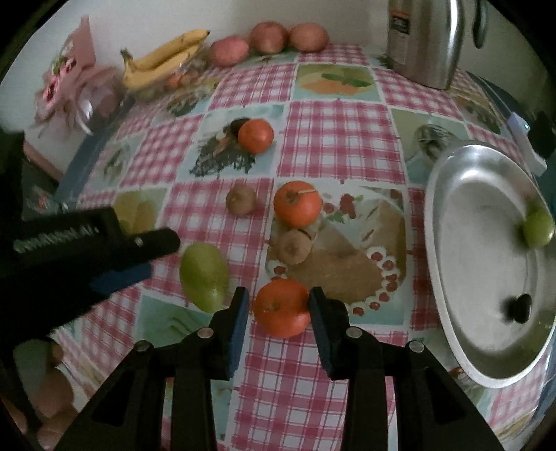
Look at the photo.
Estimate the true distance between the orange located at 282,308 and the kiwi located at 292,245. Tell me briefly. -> ~0.045 metres
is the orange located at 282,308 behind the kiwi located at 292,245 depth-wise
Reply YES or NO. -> NO
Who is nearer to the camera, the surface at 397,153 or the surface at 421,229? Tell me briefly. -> Pretty sure it's the surface at 421,229.
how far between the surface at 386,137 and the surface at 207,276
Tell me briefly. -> About 0.214 metres apart.
